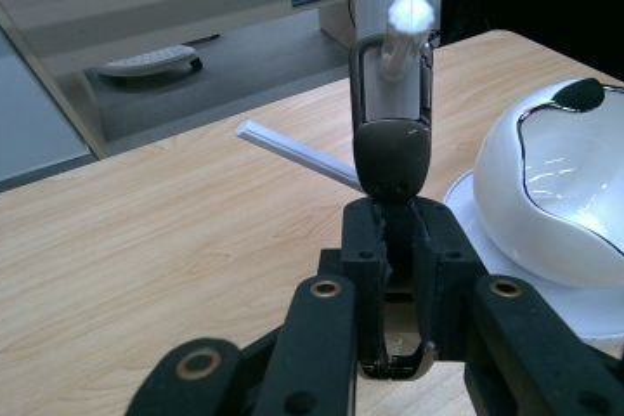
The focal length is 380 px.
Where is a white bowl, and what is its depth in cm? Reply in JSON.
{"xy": [593, 181], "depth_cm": 27.6}
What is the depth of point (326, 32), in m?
1.908
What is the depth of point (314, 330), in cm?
6.1
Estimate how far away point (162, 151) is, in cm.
38.8
